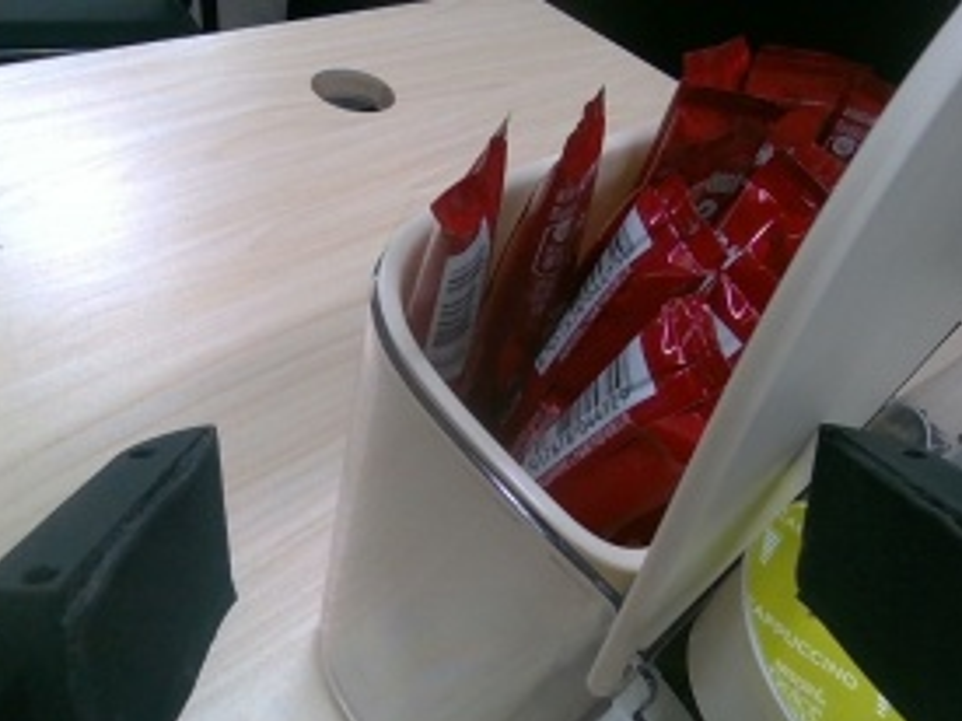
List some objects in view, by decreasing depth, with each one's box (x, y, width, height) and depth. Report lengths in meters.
- red snack packet: [822, 74, 70, 87], 0.181 m
- red snack packet: [770, 105, 66, 45], 0.176 m
- red snack packet: [742, 46, 122, 66], 0.174 m
- red snack packet: [682, 38, 70, 53], 0.167 m
- red snack packet: [784, 144, 63, 48], 0.167 m
- red snack packet: [640, 77, 144, 143], 0.162 m
- red snack packet: [710, 154, 116, 206], 0.157 m
- red snack packet: [462, 91, 143, 336], 0.141 m
- red snack packet: [500, 175, 228, 266], 0.126 m
- red snack packet: [406, 122, 101, 263], 0.117 m
- red snack packet: [521, 298, 210, 241], 0.117 m

